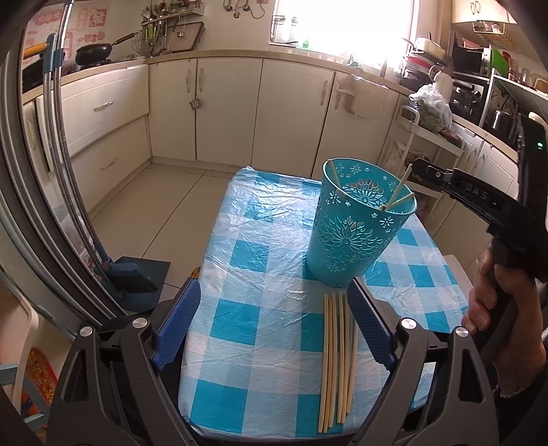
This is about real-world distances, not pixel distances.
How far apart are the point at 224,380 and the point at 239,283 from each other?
0.138 meters

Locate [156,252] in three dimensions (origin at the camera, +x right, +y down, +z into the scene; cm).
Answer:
(-49.9, 12.6, 80.7)

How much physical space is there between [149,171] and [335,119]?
1.227m

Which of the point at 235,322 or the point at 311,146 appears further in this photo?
the point at 311,146

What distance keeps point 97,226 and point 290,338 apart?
3.732 feet

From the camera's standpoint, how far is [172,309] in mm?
83

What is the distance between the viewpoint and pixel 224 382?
0.584ft

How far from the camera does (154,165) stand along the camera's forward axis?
131.3cm

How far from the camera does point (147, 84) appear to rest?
2.984 feet

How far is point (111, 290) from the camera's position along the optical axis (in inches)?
19.53

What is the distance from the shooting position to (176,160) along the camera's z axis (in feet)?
4.222

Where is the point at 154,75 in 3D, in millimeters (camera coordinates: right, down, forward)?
(-703, -882, 884)

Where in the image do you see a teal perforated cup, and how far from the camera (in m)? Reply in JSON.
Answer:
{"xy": [360, 223], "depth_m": 0.211}

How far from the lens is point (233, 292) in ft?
0.894

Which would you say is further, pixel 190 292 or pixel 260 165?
pixel 260 165

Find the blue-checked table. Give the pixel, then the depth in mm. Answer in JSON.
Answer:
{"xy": [260, 260], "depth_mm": 322}

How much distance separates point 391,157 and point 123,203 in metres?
1.488

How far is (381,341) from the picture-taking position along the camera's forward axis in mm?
70

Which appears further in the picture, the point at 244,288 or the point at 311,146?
the point at 311,146
